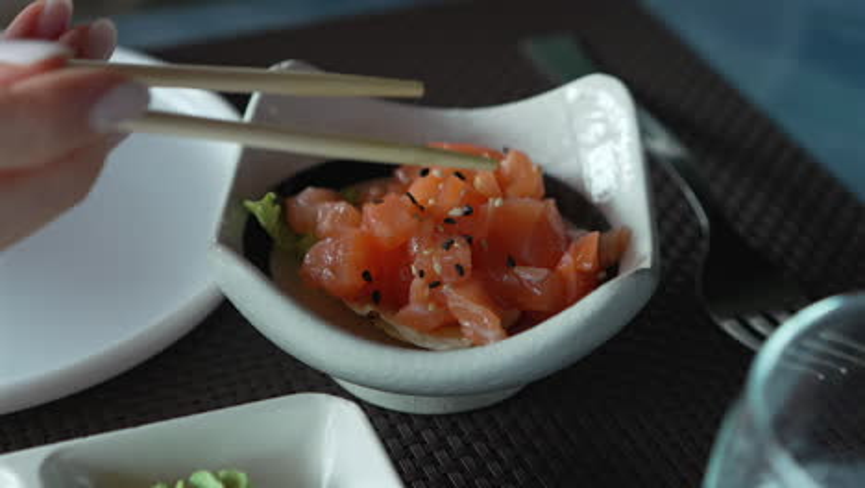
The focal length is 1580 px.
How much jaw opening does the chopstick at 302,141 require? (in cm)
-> 0.5 cm
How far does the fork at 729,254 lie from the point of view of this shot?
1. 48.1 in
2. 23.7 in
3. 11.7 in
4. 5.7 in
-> 2.
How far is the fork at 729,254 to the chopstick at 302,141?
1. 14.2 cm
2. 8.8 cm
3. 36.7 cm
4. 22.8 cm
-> 4.
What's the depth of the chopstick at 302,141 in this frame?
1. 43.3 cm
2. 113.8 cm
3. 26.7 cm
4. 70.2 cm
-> 1.
